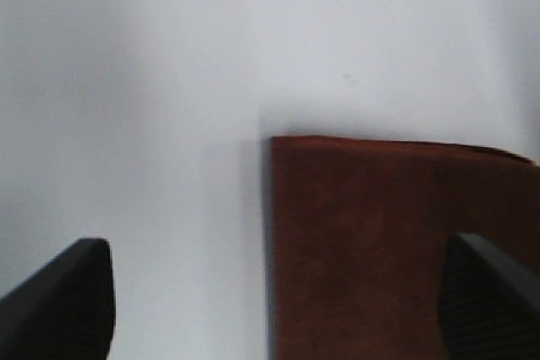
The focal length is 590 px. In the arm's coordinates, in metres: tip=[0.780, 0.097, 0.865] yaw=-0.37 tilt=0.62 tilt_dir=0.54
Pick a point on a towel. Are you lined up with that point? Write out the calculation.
Towel: pixel (422, 282)
Going straight down, the gripper lands at: (137, 233)
Error right in the image ≈ 0.141 m
Error up in the image ≈ -0.027 m
Image right, in the arm's axes = (cos(yaw), sin(yaw)) = (cos(-0.37), sin(-0.37)) = (0.932, -0.362)
Image up, in the arm's axes = (-sin(yaw), cos(yaw)) = (0.362, 0.932)
Move = error right × image right + error up × image up = 0.141 × (0.932, -0.362) + (-0.027) × (0.362, 0.932) = (0.122, -0.076) m
New position = tip + move = (0.780, 0.097) + (0.122, -0.076) = (0.902, 0.021) m
Length of the move = √(0.122² + (-0.076)²) = 0.144 m
Lined up (within 0.02 m)? 0.144 ≥ 0.02, so no
